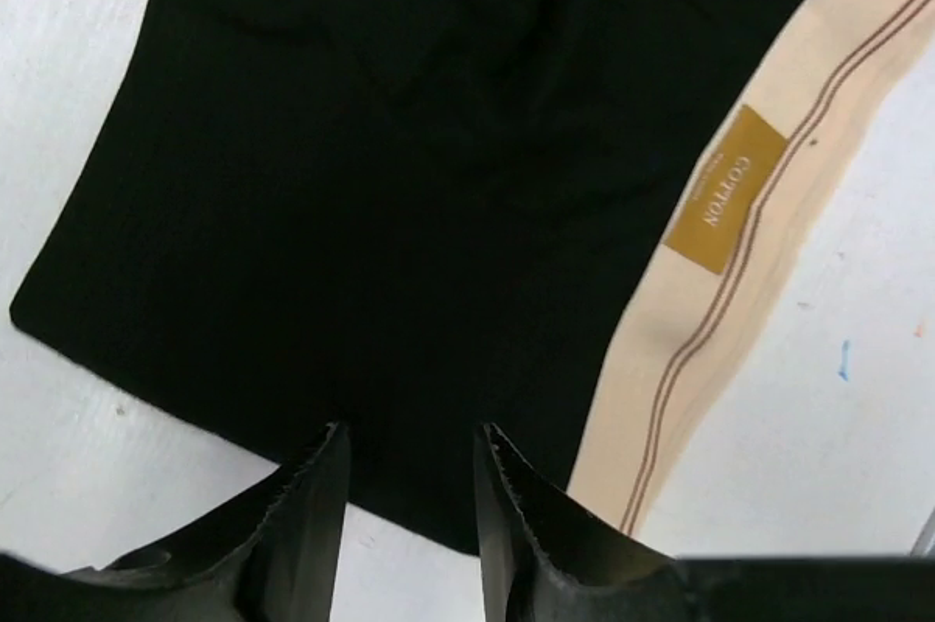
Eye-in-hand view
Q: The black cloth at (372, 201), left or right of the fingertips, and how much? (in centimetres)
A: left by 1.5
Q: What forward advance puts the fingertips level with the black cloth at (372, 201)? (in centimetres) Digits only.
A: 7.6
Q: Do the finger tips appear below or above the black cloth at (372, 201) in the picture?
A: below
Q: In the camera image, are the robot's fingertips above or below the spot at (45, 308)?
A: below
